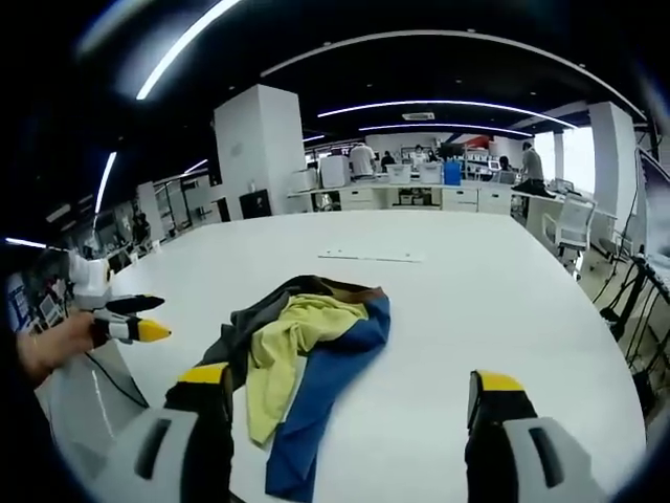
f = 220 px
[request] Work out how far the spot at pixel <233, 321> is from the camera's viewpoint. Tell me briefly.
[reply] Roughly 345 mm.
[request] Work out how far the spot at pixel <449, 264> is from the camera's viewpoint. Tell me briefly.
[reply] Roughly 504 mm.
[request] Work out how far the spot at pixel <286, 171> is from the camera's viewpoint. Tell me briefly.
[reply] Roughly 2900 mm.
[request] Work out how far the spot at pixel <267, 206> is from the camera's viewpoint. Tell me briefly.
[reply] Roughly 2674 mm.
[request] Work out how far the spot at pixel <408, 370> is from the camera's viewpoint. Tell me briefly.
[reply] Roughly 258 mm.
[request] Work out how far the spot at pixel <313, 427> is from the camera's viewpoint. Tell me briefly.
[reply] Roughly 187 mm.
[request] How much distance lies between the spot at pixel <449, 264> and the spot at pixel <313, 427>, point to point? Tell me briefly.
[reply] They're about 462 mm apart.
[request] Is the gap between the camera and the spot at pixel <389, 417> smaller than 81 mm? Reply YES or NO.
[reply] NO
